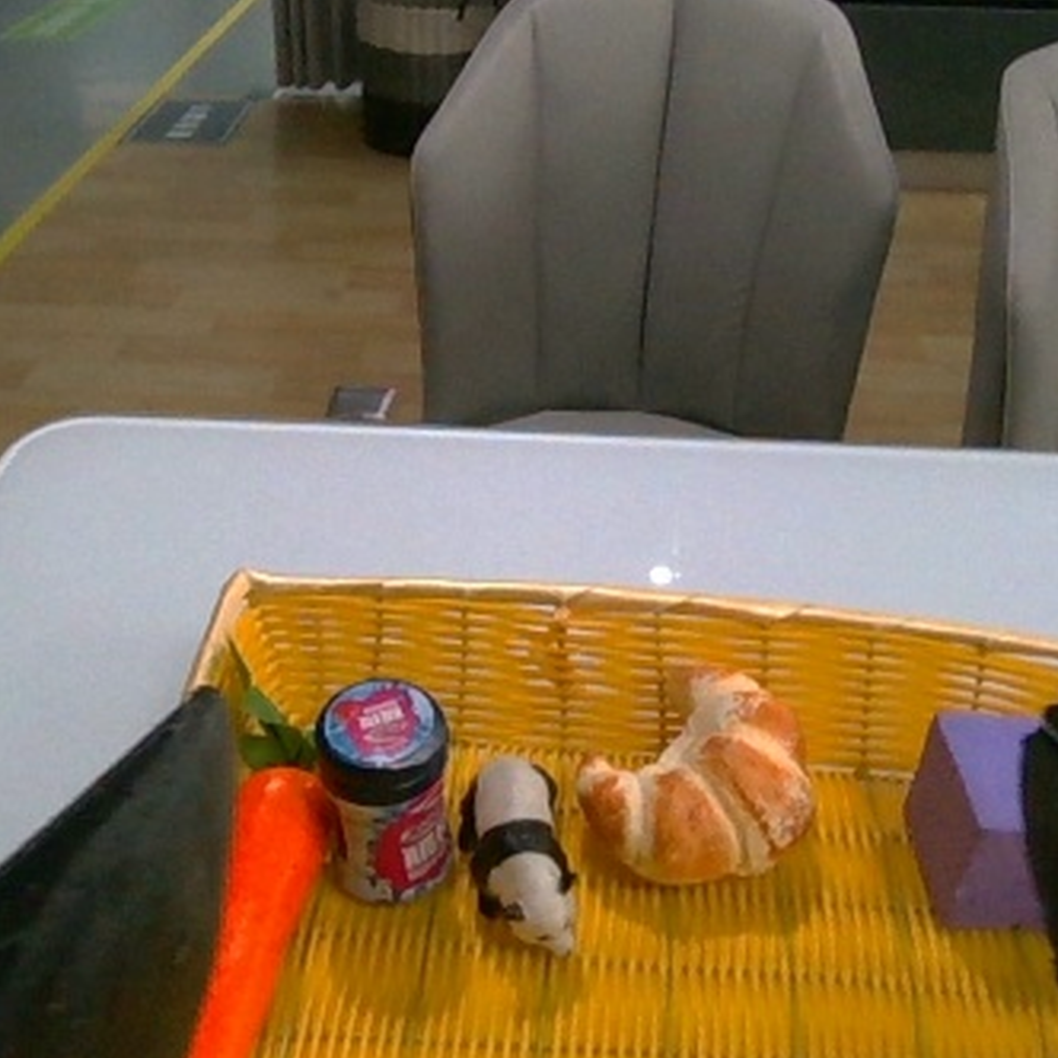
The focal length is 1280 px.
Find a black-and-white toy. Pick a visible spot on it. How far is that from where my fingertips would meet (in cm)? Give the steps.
Where the fingertips would meet: at (611, 742), depth ≈ 10.2 cm
Black-and-white toy: at (521, 871), depth ≈ 45.5 cm
Ahead = object depth - fingertip depth = 45.5 - 10.2 = 35.3 cm
Right of the fingertips ≈ -0.1 cm
Down from the fingertips ≈ 12.1 cm
Distance = sqrt(ahead^2 + right^2 + down^2) = sqrt(35.3^2 + (-0.1)^2 + 12.1^2) = 37.3 cm
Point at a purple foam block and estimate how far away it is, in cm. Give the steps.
Position in the image: (967, 823)
Edge pixels: (971, 714), (974, 925)
Apparent size = sqrt((974 - 971)^2 + (925 - 714)^2) = 211 px
Physical size ≈ 7.8 cm
Depth = focal length * physical size / apparent size = 1280 * 7.8 / 211 = 47.3 cm
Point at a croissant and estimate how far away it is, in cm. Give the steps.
Position in the image: (728, 798)
Edge pixels: (629, 863), (782, 705)
Apparent size = sqrt((782 - 629)^2 + (863 - 705)^2) = 220 px
Physical size ≈ 8.8 cm
Depth = focal length * physical size / apparent size = 1280 * 8.8 / 220 = 51.2 cm
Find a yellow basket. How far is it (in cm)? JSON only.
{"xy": [775, 1043], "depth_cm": 44.2}
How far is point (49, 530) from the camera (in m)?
0.737
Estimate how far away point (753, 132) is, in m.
1.029
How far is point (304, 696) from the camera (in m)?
0.552
